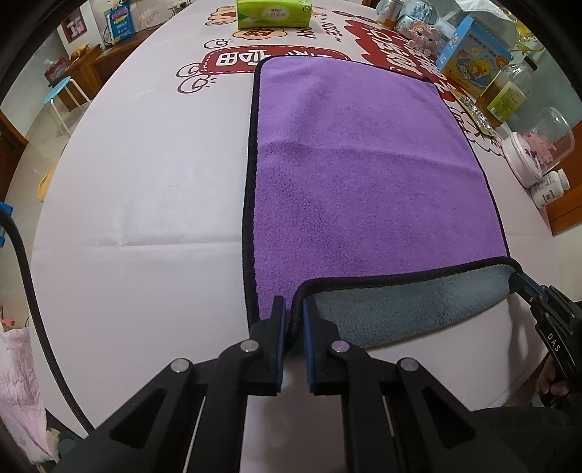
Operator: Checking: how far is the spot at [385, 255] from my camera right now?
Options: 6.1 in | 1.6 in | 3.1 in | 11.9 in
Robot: 6.1 in
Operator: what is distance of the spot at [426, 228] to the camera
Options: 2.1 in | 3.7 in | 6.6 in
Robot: 6.6 in
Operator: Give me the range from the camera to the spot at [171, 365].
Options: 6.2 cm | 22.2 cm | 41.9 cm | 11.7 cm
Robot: 6.2 cm
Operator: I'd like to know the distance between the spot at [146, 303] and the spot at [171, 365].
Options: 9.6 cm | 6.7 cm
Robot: 9.6 cm
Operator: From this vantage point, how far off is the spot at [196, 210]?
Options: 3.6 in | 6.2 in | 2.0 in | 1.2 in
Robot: 6.2 in
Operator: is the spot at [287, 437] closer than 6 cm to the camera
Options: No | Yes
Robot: No
